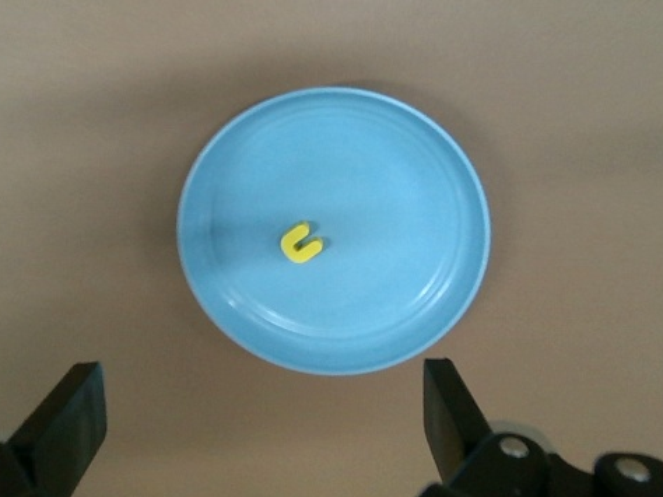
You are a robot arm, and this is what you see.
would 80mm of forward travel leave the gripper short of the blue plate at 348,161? Yep
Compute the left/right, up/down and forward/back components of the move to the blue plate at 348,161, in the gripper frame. Right: 43mm, up: 44mm, forward: 187mm
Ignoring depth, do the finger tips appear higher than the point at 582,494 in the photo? Yep
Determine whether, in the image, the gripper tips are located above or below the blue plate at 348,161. Below
